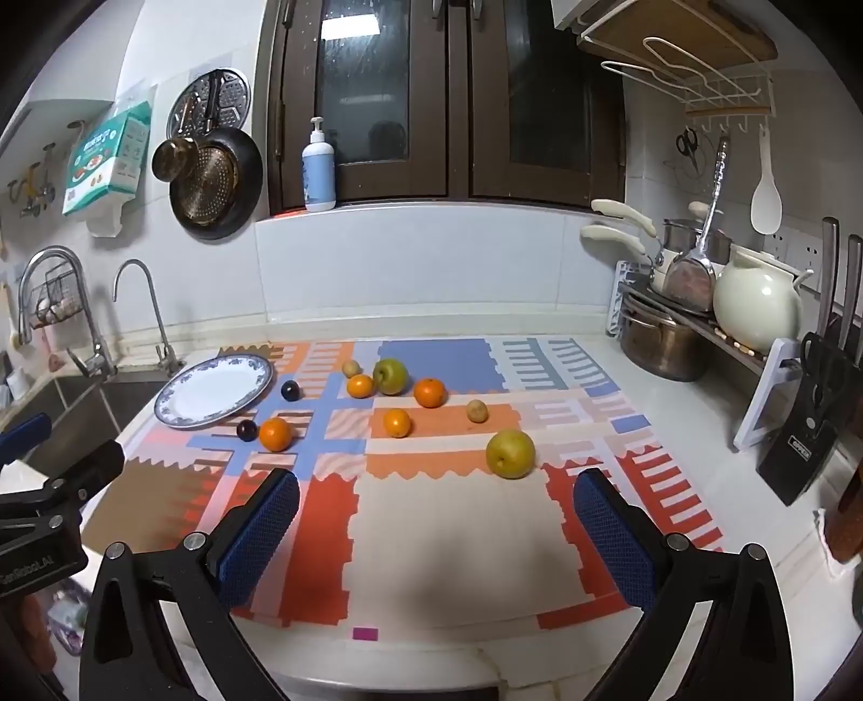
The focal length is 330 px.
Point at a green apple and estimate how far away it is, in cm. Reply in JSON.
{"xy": [511, 453], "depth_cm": 29.7}
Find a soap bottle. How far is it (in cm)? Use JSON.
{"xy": [319, 157], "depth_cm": 46.9}
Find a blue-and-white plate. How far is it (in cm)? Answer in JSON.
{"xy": [211, 390], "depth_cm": 44.8}
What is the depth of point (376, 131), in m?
0.514
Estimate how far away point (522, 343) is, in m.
0.598
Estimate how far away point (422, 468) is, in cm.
33.0
